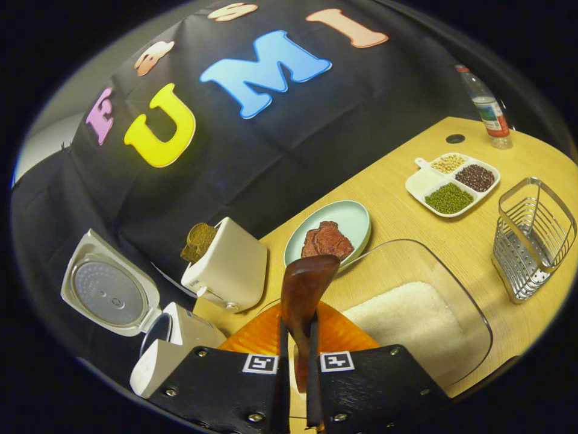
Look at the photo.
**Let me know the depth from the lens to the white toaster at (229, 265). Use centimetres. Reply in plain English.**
I'd say 39.1 centimetres.

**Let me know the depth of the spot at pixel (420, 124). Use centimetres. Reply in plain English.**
I'd say 46.4 centimetres.

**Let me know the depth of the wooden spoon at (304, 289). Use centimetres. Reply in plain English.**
I'd say 8.6 centimetres.

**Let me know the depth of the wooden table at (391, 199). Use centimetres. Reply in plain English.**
I'd say 38.4 centimetres.

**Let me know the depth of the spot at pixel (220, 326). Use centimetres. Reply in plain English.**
I'd say 43.4 centimetres.

